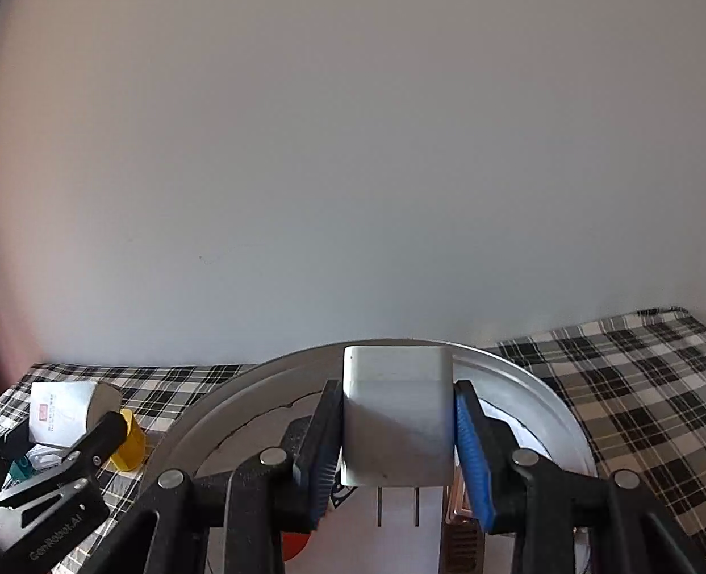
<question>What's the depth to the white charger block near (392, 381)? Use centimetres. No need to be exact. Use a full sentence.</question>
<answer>The picture puts the white charger block near (392, 381) at a depth of 11 centimeters.</answer>
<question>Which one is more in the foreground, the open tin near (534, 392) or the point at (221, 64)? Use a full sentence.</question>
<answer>Of the open tin near (534, 392) and the point at (221, 64), the lower depth value goes to the open tin near (534, 392).</answer>
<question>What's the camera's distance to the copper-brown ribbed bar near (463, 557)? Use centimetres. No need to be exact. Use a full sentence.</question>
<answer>The picture puts the copper-brown ribbed bar near (463, 557) at a depth of 13 centimeters.</answer>
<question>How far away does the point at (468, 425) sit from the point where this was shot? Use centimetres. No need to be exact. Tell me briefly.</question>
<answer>The depth of the point at (468, 425) is 9 centimeters.</answer>
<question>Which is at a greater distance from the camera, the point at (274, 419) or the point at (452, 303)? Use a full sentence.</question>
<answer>Between the point at (452, 303) and the point at (274, 419), the one that lies farther from the camera is the point at (452, 303).</answer>
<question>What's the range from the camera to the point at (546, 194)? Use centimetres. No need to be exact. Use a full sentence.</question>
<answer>The estimated depth of the point at (546, 194) from the camera is 32 centimeters.</answer>
